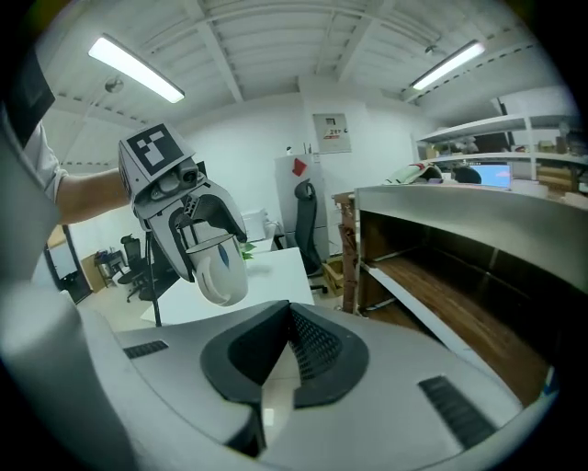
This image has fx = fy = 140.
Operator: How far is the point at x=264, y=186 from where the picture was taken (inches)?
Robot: 72.4 in
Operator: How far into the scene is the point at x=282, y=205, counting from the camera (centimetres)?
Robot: 144.0 cm
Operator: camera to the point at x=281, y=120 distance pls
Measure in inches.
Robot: 62.4 in
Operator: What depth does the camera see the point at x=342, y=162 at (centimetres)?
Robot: 164.7 cm
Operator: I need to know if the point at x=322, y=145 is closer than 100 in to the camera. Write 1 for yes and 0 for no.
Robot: 1
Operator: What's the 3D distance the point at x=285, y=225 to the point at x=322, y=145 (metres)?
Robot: 1.145 m
